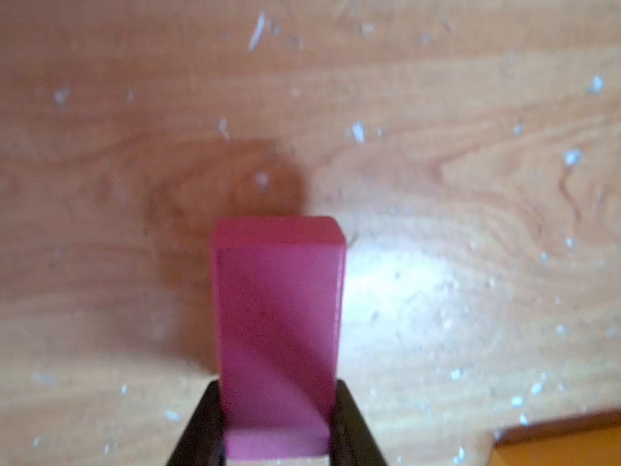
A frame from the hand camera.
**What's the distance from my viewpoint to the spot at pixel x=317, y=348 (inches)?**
3.1 inches

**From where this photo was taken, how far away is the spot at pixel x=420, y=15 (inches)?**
3.0 inches

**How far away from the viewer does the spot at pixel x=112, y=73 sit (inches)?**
2.6 inches

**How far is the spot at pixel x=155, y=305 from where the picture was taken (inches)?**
3.5 inches

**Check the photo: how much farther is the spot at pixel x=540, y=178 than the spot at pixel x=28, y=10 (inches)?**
1.7 inches

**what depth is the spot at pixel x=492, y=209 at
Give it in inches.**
3.9 inches

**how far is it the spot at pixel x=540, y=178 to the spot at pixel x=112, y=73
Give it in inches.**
4.6 inches

